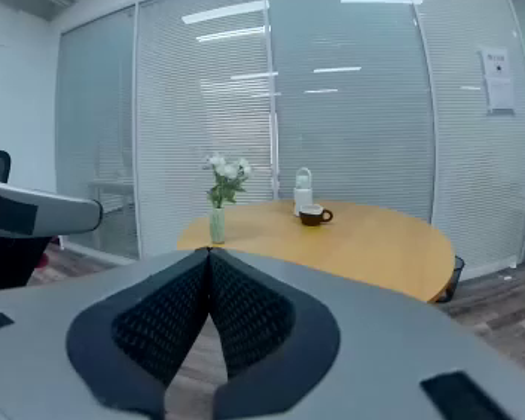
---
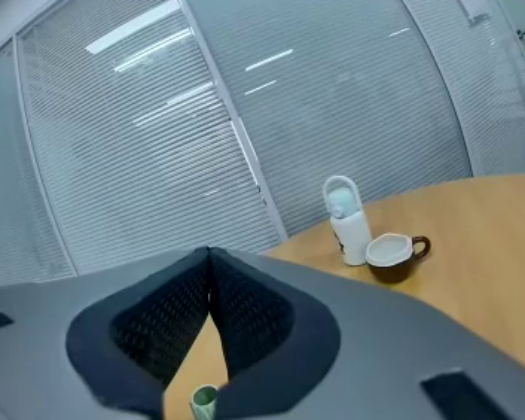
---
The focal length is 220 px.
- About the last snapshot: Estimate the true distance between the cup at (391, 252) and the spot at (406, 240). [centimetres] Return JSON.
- {"estimate_cm": 3.9}
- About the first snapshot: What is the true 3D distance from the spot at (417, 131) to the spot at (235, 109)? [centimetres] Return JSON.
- {"estimate_cm": 120.0}
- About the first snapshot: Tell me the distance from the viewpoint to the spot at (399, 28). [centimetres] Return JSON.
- {"estimate_cm": 110.6}
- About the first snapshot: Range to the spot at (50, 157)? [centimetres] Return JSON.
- {"estimate_cm": 163.0}
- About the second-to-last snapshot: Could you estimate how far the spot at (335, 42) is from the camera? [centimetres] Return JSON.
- {"estimate_cm": 118.2}
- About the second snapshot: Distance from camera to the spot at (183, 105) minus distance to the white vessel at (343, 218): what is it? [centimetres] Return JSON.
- {"estimate_cm": 29.3}
